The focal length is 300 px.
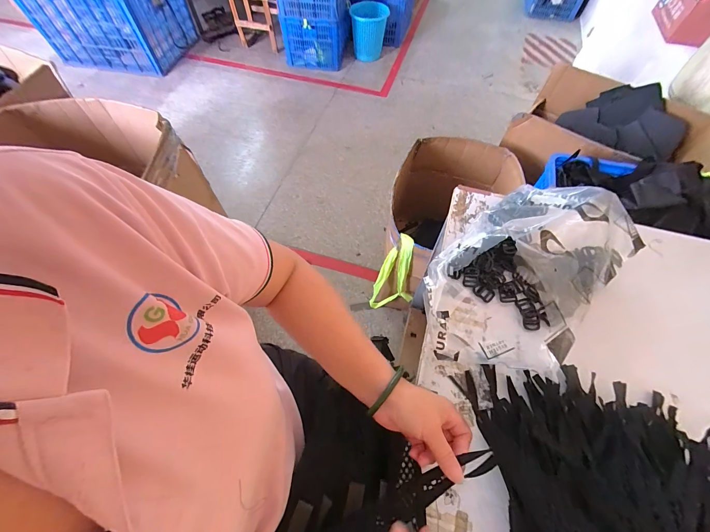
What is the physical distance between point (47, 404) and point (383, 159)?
1723 millimetres

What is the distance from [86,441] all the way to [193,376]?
0.076 metres

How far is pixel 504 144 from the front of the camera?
1.089 metres

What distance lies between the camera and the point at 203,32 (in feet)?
6.836

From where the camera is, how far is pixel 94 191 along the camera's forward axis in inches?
6.78

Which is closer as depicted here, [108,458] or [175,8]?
[108,458]

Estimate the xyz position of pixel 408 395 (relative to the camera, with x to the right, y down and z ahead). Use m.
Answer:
(0.060, 0.147, 0.339)

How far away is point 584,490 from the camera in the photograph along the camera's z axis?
0.335 meters

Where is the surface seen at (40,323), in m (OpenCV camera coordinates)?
(-0.144, 0.026, 0.136)

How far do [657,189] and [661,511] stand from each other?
2.692 feet

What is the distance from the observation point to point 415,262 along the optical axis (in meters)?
0.908

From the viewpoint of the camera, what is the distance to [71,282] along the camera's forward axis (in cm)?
15.7

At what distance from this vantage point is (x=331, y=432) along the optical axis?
1.386 feet

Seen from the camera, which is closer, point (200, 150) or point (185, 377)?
point (185, 377)

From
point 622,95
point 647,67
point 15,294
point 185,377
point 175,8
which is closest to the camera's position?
point 15,294

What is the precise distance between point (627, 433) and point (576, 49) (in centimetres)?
258.3

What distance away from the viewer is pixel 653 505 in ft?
1.056

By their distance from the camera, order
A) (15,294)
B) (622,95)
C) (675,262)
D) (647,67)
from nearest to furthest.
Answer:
1. (15,294)
2. (675,262)
3. (622,95)
4. (647,67)

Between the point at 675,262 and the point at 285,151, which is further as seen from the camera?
the point at 285,151

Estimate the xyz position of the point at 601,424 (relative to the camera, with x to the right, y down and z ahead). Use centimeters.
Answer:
(32.5, 20.9, 39.2)

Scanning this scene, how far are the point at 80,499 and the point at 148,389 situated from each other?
0.060 meters

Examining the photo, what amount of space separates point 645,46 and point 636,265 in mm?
1741

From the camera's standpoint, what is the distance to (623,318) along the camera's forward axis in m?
0.508
